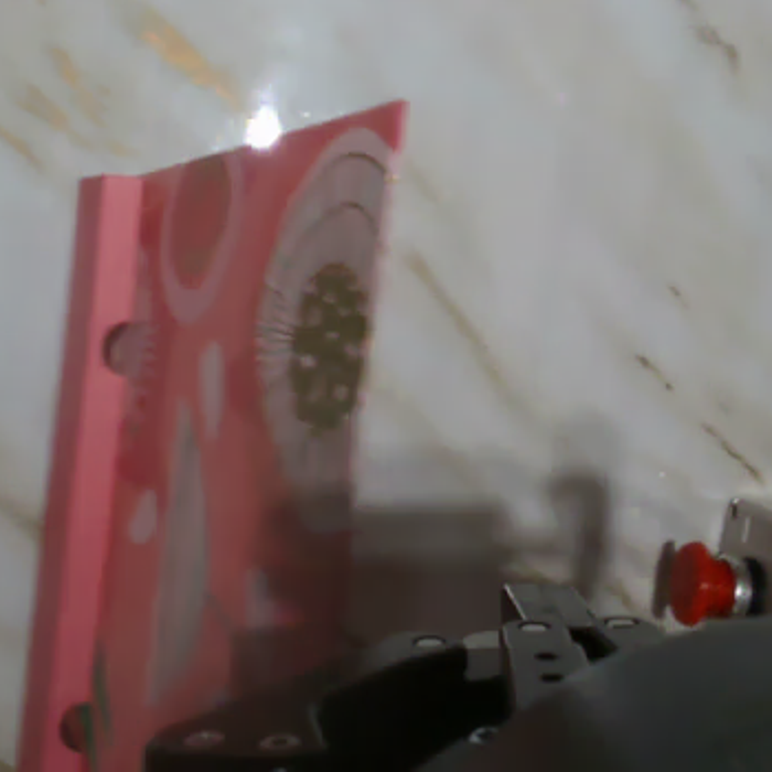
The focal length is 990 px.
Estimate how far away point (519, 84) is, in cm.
43.6
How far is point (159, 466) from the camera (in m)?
0.358
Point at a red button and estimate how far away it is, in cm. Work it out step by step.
Location: (702, 574)
Edge pixels: (671, 584), (735, 584)
Span in the image = 735 - 671 = 64 px
Real span: about 2.6 cm
Distance from the camera = focal length * real span / span in the image = 990 * 2.6 / 64 = 40.2 cm
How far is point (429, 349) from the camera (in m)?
0.439
